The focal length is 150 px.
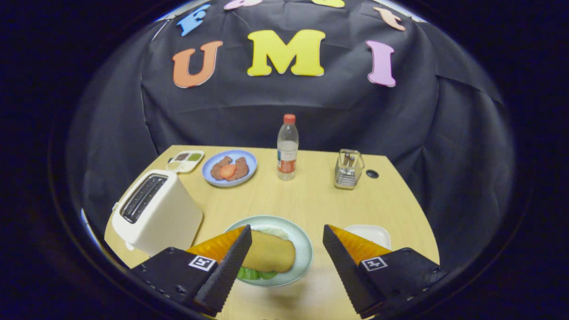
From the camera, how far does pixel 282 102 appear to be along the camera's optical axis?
25.84 inches

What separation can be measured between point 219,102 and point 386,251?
820 mm

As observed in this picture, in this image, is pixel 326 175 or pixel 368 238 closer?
pixel 368 238

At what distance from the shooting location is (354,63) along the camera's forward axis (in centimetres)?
49.2

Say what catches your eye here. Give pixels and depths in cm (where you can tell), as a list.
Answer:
- blue plate (229, 167): 49.7 cm
- toaster (156, 210)
- pale green plate (304, 253): 26.0 cm
- wire holder (349, 169)
- water bottle (287, 147)
- small condiment dish (185, 160): 53.5 cm

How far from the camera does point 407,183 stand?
760mm

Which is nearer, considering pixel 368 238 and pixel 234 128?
pixel 368 238

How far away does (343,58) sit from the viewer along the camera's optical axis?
0.49 metres

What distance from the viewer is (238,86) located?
0.61 metres

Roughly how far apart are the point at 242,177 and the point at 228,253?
409 mm

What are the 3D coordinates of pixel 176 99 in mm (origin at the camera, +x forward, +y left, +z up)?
(607, 609, 391)

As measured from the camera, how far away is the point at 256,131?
743mm

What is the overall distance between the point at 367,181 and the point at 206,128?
81.5 cm

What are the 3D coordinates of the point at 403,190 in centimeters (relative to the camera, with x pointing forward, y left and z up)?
(42.0, -44.2, -12.9)

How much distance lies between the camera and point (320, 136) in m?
0.74

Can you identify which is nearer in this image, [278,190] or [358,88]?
[278,190]

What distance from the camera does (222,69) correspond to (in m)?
0.55

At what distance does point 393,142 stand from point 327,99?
48.2 cm
